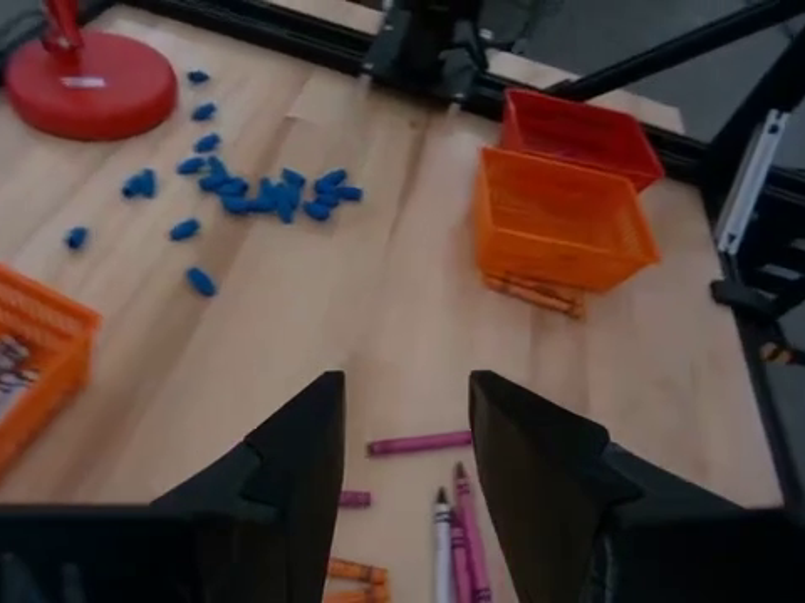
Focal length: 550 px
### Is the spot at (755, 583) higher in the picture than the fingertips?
no

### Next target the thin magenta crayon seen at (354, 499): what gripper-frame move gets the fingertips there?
left by 0.7 inches, then down by 6.5 inches, then forward by 6.7 inches

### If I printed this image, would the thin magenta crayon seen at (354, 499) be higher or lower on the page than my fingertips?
lower

